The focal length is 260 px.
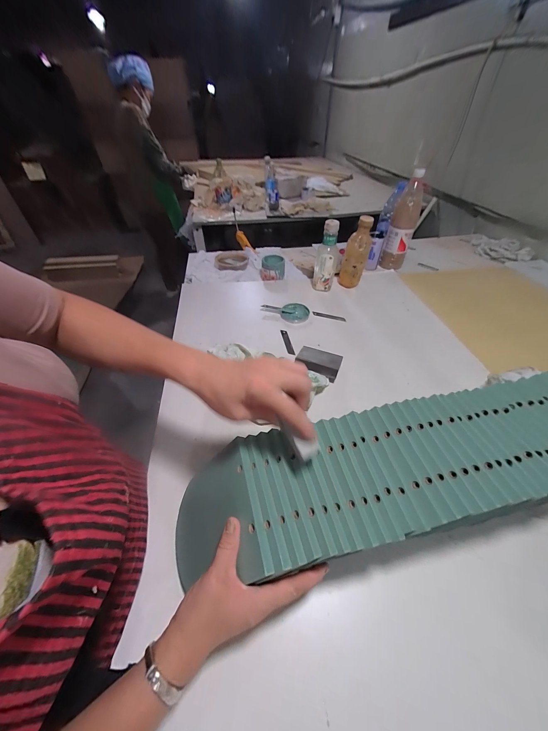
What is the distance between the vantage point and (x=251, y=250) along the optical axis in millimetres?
1053

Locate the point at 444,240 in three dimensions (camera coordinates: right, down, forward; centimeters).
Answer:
(77.1, -56.6, 116.7)

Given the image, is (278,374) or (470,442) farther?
(470,442)

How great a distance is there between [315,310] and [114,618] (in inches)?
27.74

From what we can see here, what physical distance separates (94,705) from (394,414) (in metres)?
0.408

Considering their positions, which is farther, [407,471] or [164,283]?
[164,283]

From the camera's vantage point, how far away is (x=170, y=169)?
1712 millimetres

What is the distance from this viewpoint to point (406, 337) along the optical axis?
68.7 centimetres

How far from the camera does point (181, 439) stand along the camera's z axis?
0.483m

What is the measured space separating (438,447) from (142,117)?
7.253ft

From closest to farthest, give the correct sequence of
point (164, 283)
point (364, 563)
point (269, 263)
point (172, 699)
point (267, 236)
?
point (172, 699) < point (364, 563) < point (269, 263) < point (267, 236) < point (164, 283)

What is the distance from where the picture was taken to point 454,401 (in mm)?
367

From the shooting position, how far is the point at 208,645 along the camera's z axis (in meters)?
0.235

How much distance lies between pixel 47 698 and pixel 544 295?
1179mm

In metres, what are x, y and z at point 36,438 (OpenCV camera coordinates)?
(-0.171, 0.053, 0.185)

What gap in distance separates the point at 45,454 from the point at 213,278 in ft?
2.704

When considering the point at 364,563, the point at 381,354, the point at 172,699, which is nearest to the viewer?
the point at 172,699

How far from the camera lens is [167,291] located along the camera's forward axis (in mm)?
2387

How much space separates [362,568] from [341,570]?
0.094ft

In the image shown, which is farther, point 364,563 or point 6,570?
point 364,563

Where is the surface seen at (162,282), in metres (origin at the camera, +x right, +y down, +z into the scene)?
(-1.037, -0.774, 2.403)

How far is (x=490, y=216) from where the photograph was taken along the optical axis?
1.212 m

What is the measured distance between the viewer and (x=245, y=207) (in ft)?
4.890
